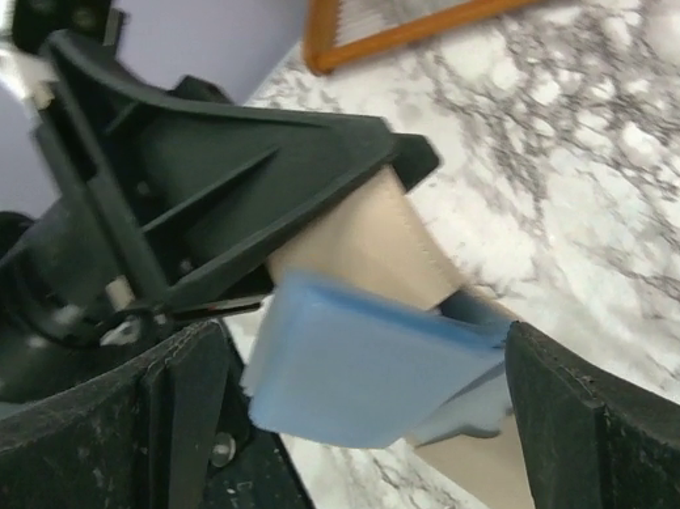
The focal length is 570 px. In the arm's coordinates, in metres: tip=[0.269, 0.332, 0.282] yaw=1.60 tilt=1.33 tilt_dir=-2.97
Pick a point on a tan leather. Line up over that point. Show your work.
Tan leather: pixel (370, 246)
Going straight down, the gripper lands at: (378, 341)
Offset right in the picture ≈ 0.000 m
Offset up in the picture ≈ 0.027 m
Picture right, in the arm's axes = (cos(yaw), sin(yaw)) = (cos(1.60), sin(1.60)) = (-0.029, 1.000)
Picture up, in the arm's axes = (-sin(yaw), cos(yaw)) = (-1.000, -0.029)
Move = offset right * picture right + offset up * picture up = 0.000 * (-0.029, 1.000) + 0.027 * (-1.000, -0.029) = (-0.027, -0.001) m
Target = tip + move = (0.269, 0.332) + (-0.027, -0.001) = (0.242, 0.331) m
Length of the move = sqrt((-0.027)^2 + (-0.001)^2) = 0.027 m
Already lined up (within 0.02 m)? 0.027 >= 0.02, so no
